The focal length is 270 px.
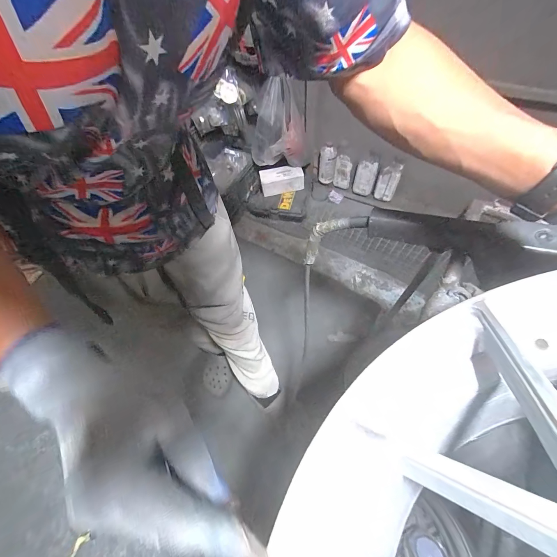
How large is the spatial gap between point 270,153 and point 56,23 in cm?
112.9

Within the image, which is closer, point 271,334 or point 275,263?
point 271,334

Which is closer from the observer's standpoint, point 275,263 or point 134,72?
point 134,72

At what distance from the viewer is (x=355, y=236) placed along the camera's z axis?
1259 millimetres

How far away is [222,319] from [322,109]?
0.92 metres

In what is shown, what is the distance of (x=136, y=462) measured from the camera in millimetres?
168

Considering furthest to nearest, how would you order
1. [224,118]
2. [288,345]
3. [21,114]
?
[224,118] → [288,345] → [21,114]

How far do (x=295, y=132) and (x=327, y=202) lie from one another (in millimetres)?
381

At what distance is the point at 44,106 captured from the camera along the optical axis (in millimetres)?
179

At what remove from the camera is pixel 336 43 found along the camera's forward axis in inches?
8.89

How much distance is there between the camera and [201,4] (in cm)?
18.4

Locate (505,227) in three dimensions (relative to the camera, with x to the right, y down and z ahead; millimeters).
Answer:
(298, -67, 360)

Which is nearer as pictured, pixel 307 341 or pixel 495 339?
pixel 495 339

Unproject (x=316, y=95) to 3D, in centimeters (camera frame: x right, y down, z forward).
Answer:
(14.6, -71.4, 106.8)

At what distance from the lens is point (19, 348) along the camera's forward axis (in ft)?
0.63

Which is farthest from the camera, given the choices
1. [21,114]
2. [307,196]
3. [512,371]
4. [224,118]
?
[307,196]

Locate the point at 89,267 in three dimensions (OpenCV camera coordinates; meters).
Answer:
(-0.306, -0.018, 0.444)

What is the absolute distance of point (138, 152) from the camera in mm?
298

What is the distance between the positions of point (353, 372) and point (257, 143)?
101.7 centimetres

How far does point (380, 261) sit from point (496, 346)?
1.04m

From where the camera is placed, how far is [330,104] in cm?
106.4

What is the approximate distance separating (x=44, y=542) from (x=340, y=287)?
1.23m

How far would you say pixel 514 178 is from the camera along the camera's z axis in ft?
0.75
